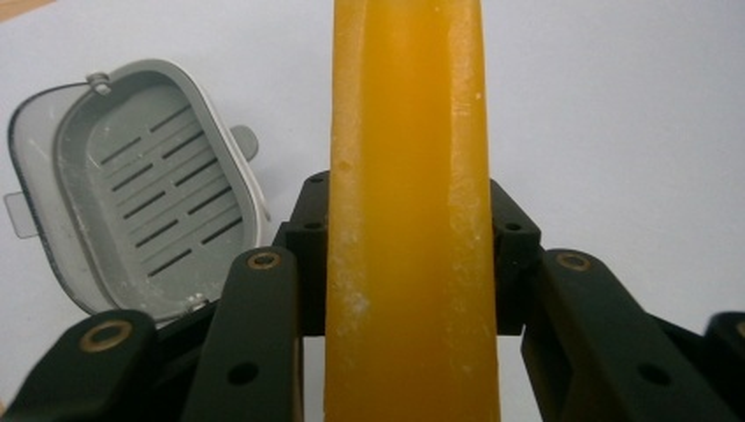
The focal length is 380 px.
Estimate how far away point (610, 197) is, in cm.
24.4
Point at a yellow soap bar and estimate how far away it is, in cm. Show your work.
Location: (410, 306)
Edge pixels: (329, 211), (489, 211)
Size in the image = 489 − 329 = 160 px
Physical size ≈ 3.1 cm
Depth = focal length × physical size / size in the image = 380 × 3.1 / 160 = 7.4 cm
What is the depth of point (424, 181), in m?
0.074
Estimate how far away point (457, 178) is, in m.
0.074
